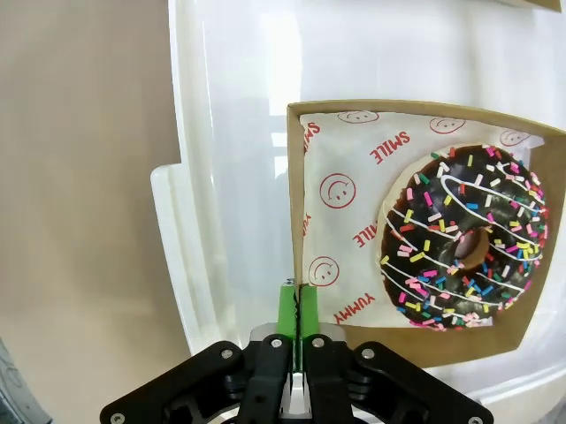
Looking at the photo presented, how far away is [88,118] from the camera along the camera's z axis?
0.162m

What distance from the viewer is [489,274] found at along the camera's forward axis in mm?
138

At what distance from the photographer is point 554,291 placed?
0.168 m

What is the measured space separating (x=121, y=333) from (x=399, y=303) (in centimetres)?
19.0

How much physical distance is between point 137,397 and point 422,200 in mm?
130

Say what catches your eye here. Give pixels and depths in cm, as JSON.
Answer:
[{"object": "brown cardboard holder", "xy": [293, 193], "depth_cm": 14.8}]

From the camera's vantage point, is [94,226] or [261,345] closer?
[261,345]

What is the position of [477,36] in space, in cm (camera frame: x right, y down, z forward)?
(10.3, -9.8, 12.8)

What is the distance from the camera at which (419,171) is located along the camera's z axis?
130 mm

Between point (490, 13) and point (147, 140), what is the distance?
0.206 metres

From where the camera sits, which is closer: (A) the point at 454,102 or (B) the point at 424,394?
(B) the point at 424,394

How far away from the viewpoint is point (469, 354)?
158 millimetres

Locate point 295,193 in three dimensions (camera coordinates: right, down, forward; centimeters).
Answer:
(0.5, -1.3, 15.0)

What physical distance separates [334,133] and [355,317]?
9.7 cm

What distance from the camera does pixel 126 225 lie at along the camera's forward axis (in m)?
0.180

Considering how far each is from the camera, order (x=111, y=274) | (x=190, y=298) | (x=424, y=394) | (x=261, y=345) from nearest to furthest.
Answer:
(x=424, y=394) < (x=261, y=345) < (x=190, y=298) < (x=111, y=274)

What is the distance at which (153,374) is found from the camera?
0.707ft

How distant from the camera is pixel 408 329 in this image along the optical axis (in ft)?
0.526
